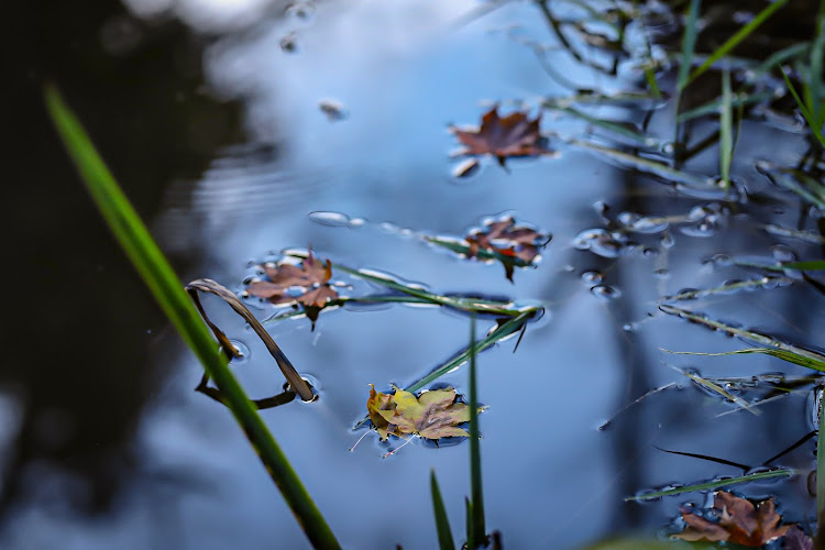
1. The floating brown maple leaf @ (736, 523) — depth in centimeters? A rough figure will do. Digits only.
78
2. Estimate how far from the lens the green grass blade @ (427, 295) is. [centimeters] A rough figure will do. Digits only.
96
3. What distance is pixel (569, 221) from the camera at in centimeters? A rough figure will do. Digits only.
105
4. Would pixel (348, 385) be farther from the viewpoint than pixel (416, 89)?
no
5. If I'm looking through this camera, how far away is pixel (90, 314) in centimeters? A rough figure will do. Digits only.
97
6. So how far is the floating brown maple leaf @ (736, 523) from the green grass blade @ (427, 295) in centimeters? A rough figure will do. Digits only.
33
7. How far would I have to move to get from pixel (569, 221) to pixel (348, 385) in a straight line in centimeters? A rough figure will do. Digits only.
29
